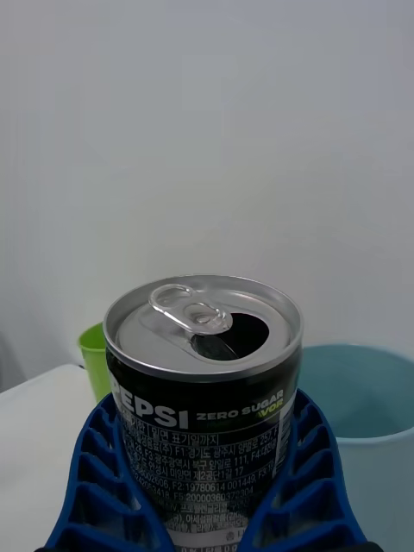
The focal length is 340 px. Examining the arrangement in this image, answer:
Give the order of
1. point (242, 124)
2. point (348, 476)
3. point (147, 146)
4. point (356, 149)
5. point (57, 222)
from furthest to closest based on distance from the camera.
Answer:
point (57, 222) > point (147, 146) > point (242, 124) > point (356, 149) > point (348, 476)

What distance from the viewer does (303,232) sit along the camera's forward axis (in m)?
0.410

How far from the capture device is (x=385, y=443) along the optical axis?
0.237 metres

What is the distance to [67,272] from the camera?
85.5cm

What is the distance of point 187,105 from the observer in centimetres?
47.1

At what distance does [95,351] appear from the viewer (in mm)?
490

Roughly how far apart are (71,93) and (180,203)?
33.3 cm

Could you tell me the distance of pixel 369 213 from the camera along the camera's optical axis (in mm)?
357

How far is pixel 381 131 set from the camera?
333 millimetres

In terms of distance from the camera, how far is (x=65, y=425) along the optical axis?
700 millimetres

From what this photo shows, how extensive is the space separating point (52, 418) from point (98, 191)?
49.8cm

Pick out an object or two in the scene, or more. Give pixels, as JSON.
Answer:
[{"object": "small black-labelled aluminum can", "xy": [203, 380]}]

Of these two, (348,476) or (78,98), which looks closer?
(348,476)

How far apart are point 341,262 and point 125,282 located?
17.30 inches

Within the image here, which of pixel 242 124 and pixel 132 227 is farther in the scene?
pixel 132 227

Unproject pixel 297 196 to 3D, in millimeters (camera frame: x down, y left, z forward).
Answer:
(-98, -113, 404)

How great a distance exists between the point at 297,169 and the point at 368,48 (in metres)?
0.128

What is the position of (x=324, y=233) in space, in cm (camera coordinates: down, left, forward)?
(-5.3, -14.1, 39.3)
